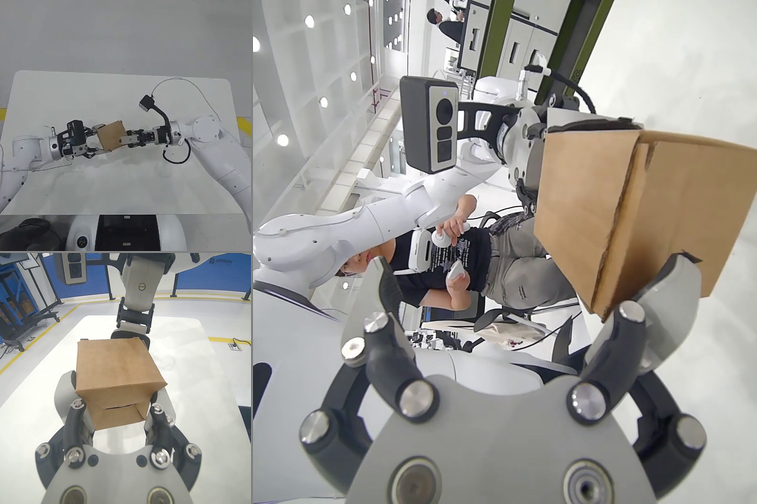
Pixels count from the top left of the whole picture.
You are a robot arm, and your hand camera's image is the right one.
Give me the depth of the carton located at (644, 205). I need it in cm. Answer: Approx. 8.4 centimetres.
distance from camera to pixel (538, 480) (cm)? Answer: Approx. 4.8 centimetres.
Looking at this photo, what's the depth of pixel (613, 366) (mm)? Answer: Approx. 65 millimetres.
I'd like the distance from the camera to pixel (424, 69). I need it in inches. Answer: Approx. 191.9 inches.
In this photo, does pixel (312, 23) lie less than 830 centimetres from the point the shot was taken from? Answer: Yes.
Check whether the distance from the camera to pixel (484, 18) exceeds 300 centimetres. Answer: No.
